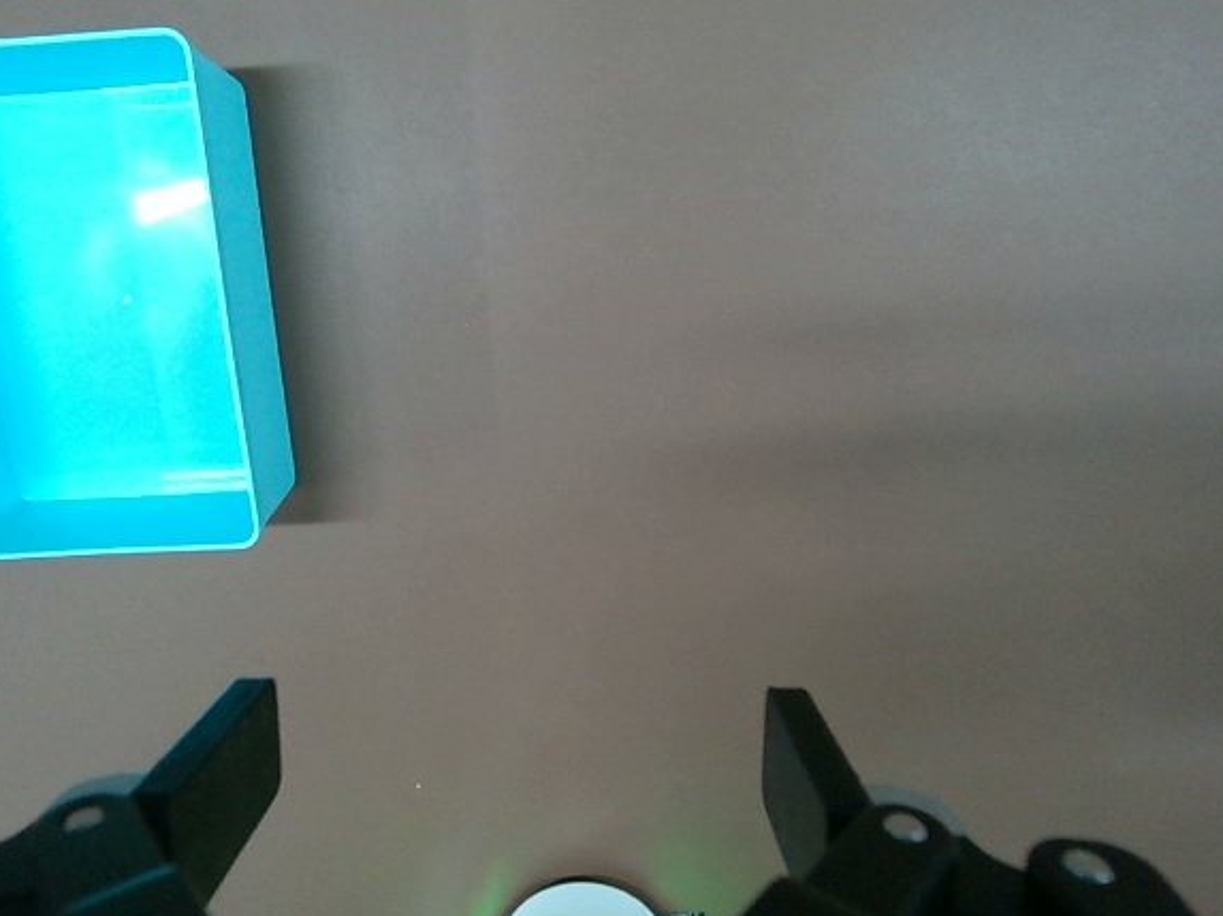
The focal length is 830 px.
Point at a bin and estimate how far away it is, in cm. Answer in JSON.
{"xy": [248, 308], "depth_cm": 55.9}
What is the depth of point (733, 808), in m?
0.696
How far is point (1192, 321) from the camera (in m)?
0.600
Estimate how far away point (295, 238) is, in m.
0.598
